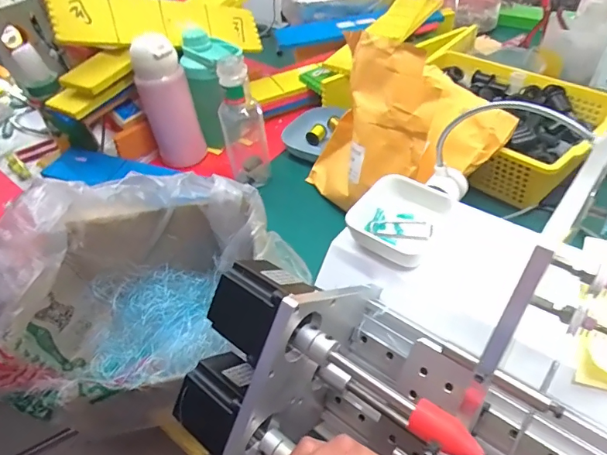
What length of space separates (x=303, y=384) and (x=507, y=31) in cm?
102.7

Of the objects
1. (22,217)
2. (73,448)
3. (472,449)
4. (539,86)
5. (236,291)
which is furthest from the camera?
(73,448)

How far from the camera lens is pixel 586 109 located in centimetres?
65.8

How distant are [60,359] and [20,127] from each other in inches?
26.89

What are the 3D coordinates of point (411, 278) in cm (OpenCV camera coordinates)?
(9.4, 4.5, 38.8)

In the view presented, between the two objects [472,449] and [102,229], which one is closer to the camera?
[472,449]

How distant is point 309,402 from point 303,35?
826 mm

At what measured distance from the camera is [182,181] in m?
0.475

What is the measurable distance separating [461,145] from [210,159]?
0.416m

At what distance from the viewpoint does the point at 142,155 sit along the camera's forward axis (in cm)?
78.2

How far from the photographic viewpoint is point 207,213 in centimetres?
48.1

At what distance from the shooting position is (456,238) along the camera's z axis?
0.391 m

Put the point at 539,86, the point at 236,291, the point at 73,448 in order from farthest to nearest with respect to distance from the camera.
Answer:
1. the point at 73,448
2. the point at 539,86
3. the point at 236,291

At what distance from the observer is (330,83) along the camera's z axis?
0.790 meters

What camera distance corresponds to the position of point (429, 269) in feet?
1.265

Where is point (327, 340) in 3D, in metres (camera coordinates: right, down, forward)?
(0.016, 0.074, 0.293)

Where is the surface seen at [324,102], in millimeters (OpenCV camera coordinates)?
(37, -228, 808)

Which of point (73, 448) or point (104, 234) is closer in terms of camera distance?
point (104, 234)

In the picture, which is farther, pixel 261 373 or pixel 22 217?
pixel 22 217

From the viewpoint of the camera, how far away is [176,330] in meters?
0.478

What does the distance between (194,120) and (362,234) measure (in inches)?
18.13

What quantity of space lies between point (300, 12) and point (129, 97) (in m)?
0.438

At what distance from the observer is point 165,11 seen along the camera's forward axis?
2.360ft
